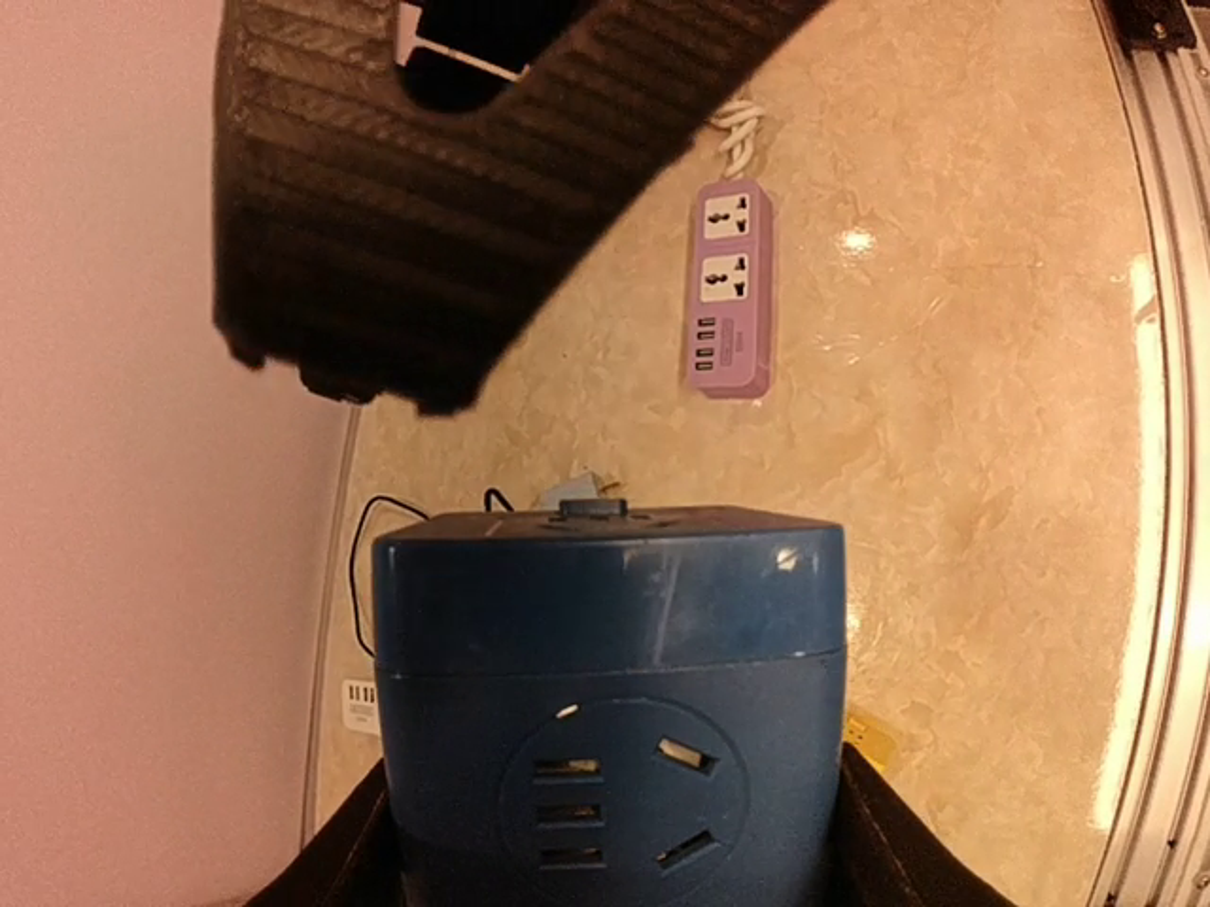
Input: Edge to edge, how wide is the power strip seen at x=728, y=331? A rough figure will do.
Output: roughly 6 cm
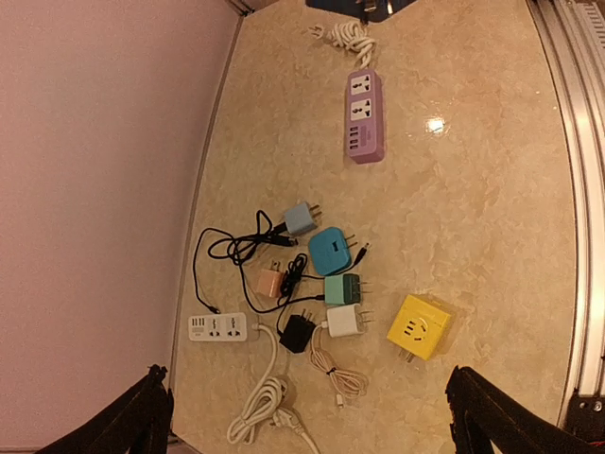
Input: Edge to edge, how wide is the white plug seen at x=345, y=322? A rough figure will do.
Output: roughly 4 cm
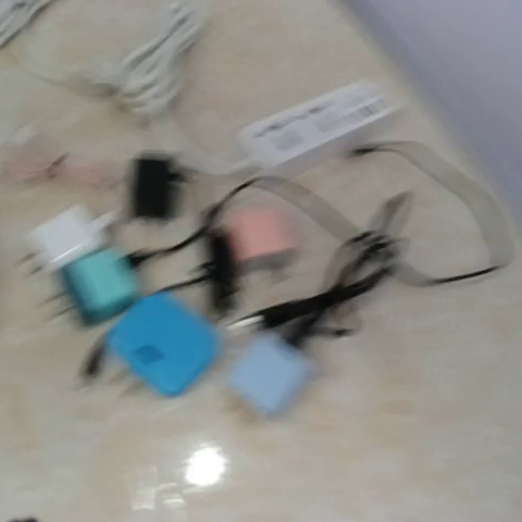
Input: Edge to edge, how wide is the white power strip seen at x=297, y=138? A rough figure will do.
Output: roughly 5 cm
